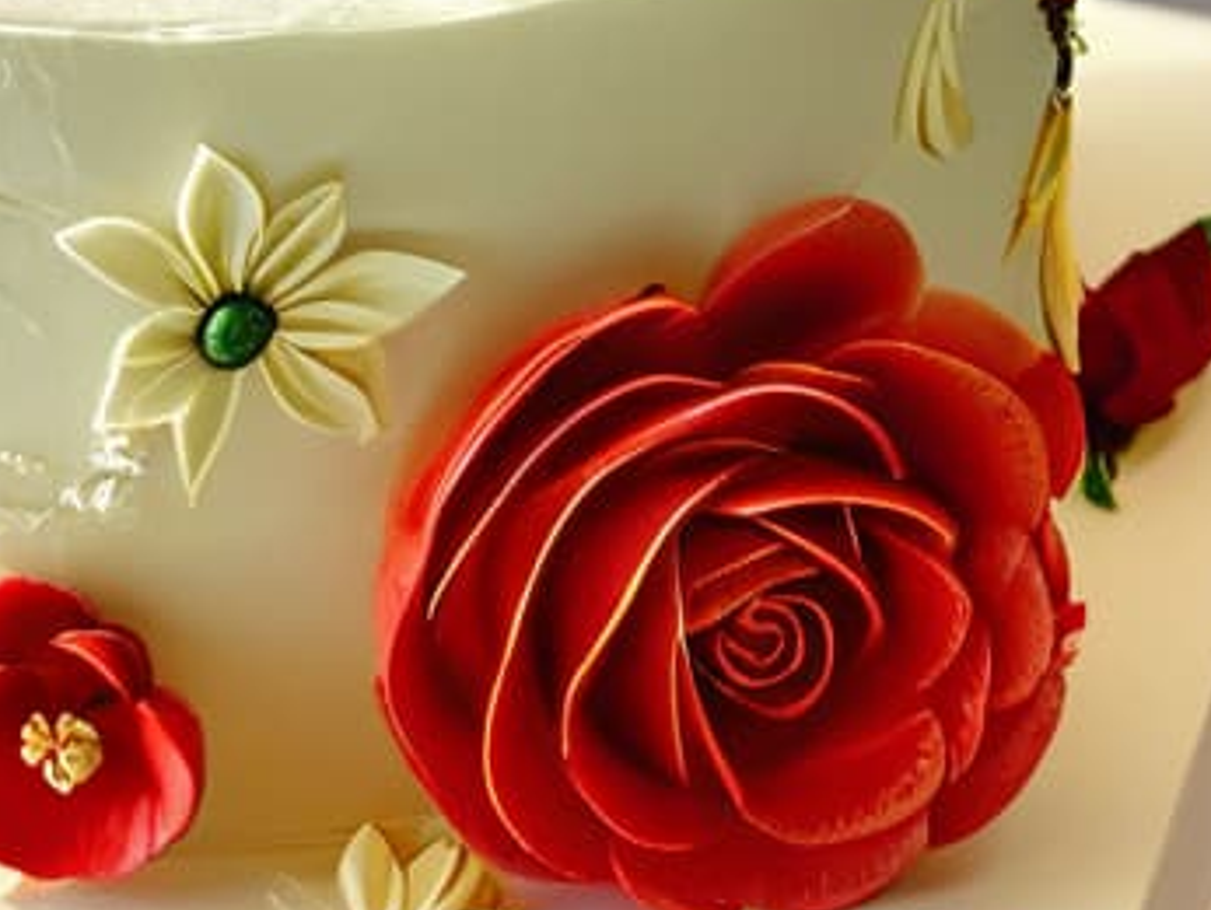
Would a 0.73 inches slot accommodate the white sugar flower at (246, 309) widthwise?
A) No
B) Yes
Answer: A
At what distance from the camera does the white sugar flower at (246, 309) appear?
A) 58.3 inches
B) 31.7 inches
Answer: B
